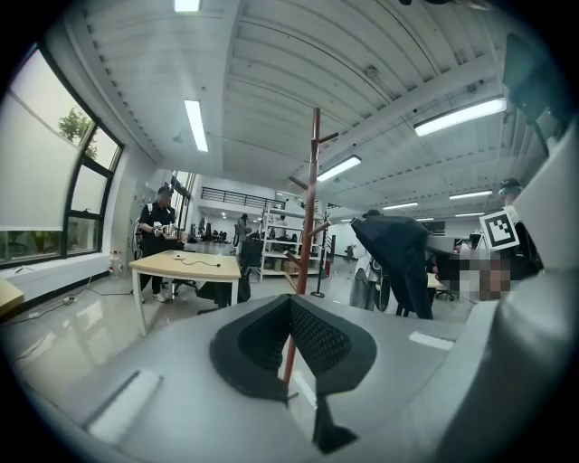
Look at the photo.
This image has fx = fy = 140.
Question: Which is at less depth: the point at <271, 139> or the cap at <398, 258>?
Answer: I'd say the cap at <398, 258>.

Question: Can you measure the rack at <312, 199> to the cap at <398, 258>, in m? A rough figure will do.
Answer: Best guess: 0.3 meters.

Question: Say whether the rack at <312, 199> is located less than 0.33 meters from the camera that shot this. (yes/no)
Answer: No.

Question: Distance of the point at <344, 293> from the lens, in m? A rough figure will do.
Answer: That's 2.8 meters.

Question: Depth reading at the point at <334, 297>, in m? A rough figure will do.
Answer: About 2.6 meters from the camera.

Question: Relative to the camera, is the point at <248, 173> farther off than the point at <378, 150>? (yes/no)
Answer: Yes.

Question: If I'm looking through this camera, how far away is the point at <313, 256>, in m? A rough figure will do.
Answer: It's about 4.1 meters away.

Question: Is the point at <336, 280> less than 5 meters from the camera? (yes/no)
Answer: Yes.

